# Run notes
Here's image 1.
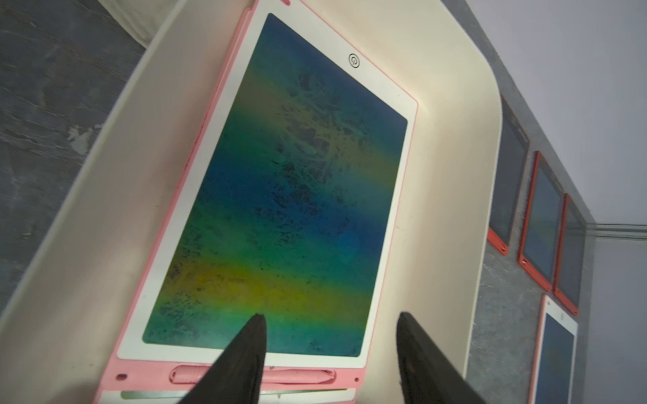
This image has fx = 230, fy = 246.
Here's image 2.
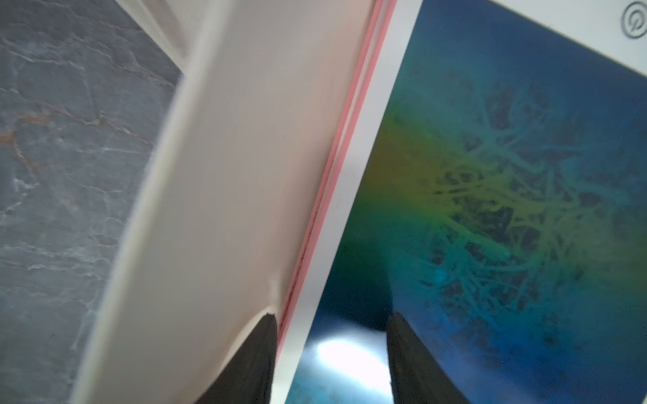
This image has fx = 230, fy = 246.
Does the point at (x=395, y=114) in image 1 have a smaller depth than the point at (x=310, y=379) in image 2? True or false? false
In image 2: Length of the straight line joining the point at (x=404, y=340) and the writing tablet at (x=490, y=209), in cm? around 6.5 centimetres
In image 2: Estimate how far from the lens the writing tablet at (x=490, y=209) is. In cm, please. around 9.9 centimetres
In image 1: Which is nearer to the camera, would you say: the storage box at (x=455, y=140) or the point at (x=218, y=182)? the point at (x=218, y=182)
